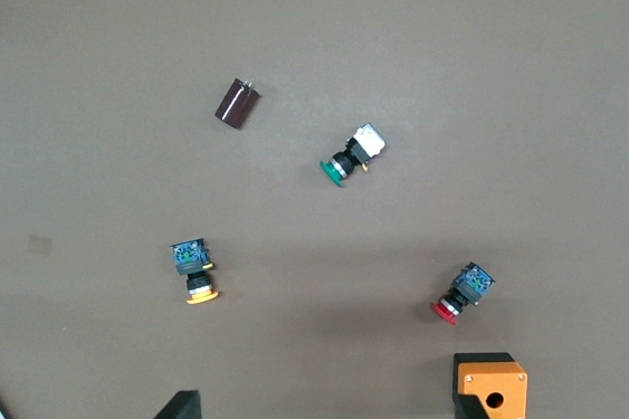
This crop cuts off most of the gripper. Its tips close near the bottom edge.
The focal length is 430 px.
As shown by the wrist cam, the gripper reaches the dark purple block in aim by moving up.
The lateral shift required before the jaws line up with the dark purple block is 13.0 cm left.
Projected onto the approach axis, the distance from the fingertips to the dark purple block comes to 36.6 cm.
